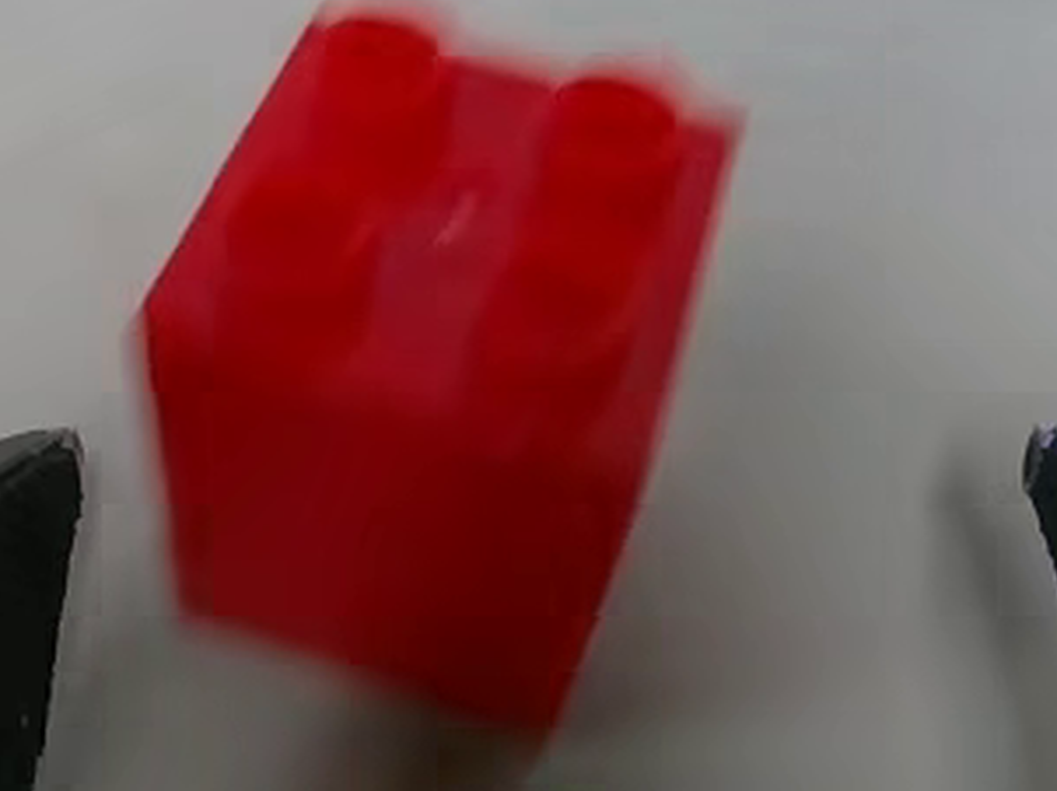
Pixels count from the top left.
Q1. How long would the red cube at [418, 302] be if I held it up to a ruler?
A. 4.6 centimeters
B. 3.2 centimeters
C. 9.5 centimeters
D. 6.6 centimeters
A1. A.

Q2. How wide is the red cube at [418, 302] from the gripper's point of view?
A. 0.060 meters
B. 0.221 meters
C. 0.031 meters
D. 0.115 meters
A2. C.

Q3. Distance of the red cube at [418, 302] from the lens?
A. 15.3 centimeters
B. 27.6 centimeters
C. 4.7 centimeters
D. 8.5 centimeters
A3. D.

